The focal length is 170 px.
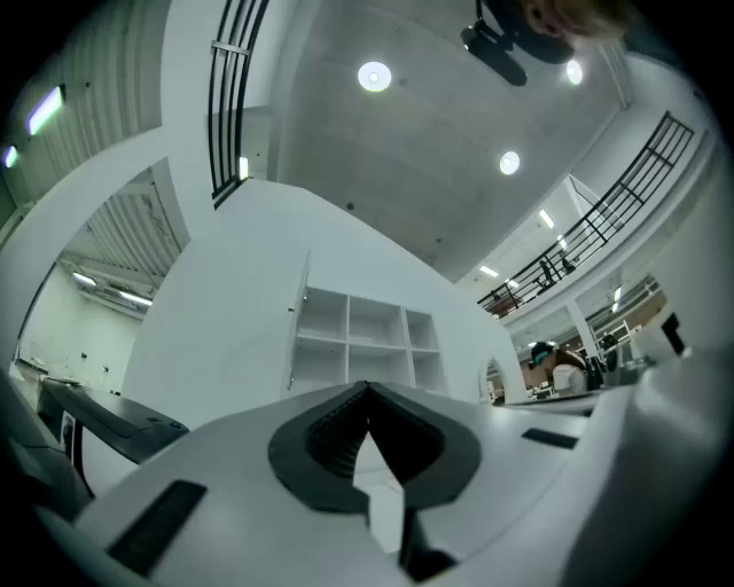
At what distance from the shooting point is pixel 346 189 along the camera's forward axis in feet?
15.077

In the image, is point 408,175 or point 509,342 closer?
point 509,342

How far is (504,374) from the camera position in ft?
5.205

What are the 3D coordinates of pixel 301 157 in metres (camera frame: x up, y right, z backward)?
(3.755, -1.755, -3.822)

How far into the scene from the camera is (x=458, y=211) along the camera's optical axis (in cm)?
474.6

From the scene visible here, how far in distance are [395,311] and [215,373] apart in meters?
1.224

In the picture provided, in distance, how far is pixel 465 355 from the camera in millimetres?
1557

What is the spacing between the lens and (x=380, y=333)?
4.283 feet

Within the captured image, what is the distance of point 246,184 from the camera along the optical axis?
5.870 feet

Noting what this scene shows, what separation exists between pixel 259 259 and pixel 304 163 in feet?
14.365

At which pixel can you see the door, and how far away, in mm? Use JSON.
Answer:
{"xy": [295, 315], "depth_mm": 592}

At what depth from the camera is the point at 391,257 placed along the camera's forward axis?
1.978 metres

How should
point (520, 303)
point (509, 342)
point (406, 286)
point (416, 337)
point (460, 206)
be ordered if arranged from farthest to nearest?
point (460, 206), point (520, 303), point (509, 342), point (406, 286), point (416, 337)

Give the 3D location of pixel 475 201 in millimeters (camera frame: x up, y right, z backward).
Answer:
(2861, 3327, -4362)

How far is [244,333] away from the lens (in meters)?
0.941

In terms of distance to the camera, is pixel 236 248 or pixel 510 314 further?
pixel 510 314

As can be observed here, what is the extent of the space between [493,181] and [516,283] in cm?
303.7

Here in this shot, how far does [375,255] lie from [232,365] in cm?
161.8
